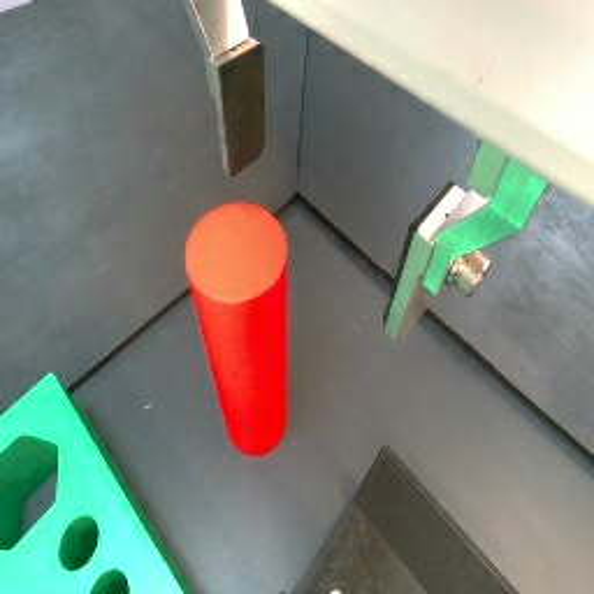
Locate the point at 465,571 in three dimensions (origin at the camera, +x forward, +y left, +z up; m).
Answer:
(0.221, -0.108, -0.126)

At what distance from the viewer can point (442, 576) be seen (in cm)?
22.8

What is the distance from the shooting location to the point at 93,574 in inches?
7.89

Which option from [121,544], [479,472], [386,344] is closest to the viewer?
[121,544]

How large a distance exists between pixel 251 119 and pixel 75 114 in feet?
0.716

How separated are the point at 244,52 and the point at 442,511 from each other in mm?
227

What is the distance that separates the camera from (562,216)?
11.15 inches

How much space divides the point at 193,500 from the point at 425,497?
0.534 ft

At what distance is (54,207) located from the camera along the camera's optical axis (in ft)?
0.945

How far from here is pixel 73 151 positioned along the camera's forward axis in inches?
11.55

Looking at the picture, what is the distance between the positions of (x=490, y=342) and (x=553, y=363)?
1.78 inches

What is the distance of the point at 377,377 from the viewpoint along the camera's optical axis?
1.029ft

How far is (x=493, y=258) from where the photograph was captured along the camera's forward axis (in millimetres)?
310

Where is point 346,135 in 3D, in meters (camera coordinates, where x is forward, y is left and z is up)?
(0.373, -0.059, 0.127)

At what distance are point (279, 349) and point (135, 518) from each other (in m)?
0.115

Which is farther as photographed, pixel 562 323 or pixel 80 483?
pixel 562 323

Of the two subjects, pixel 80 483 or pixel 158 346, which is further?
pixel 158 346

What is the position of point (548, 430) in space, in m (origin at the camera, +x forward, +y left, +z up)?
(0.292, -0.210, -0.080)

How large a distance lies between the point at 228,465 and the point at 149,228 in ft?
0.561

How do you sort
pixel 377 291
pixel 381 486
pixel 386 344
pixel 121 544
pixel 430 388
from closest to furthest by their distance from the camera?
pixel 121 544, pixel 381 486, pixel 430 388, pixel 386 344, pixel 377 291

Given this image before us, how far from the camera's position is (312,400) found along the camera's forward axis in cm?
30.3

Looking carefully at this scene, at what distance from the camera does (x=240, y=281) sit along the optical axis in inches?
6.63
